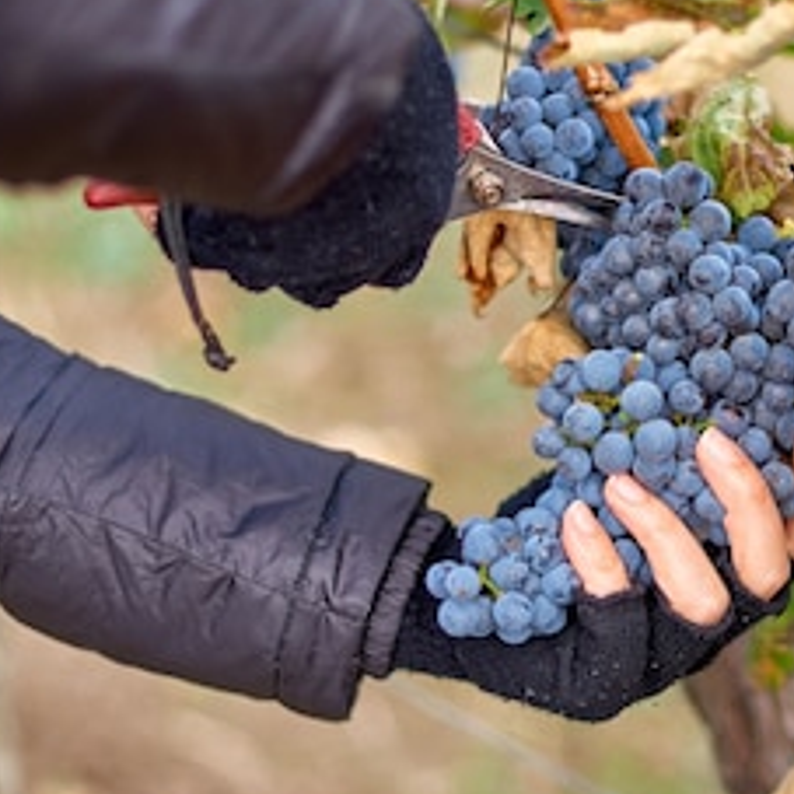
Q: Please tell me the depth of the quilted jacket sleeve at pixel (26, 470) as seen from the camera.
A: 1.48m
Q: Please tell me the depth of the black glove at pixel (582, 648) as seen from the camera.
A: 1.39m
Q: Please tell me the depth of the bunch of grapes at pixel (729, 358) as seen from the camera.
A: 1.33m
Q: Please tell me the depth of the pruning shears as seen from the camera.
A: 1.38m
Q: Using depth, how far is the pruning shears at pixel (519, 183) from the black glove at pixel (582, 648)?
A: 0.19m
